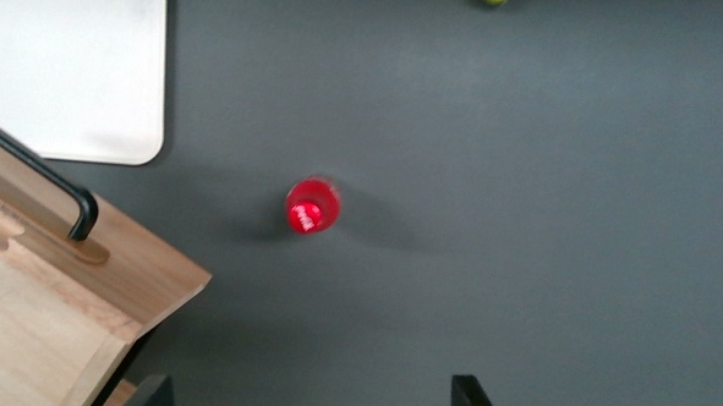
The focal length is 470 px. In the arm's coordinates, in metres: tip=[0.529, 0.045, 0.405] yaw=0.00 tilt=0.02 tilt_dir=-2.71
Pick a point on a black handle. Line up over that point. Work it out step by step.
Black handle: pixel (88, 206)
Going straight down, the gripper lands at: (338, 217)
Error right in the image ≈ -0.153 m
Error up in the image ≈ 0.046 m
Image right, in the arm's axes = (cos(yaw), sin(yaw)) = (cos(0.00), sin(0.00)) = (1.000, 0.000)
Image up, in the arm's axes = (-sin(yaw), cos(yaw)) = (0.000, 1.000)
Move = error right · image right + error up · image up = -0.153 · (1.000, 0.000) + 0.046 · (0.000, 1.000) = (-0.153, 0.046) m
New position = tip + move = (0.529, 0.045) + (-0.153, 0.046) = (0.376, 0.091) m
Distance to move = √((-0.153)² + 0.046²) = 0.160 m
Already lined up (within 0.02 m)? 0.160 ≥ 0.02, so no
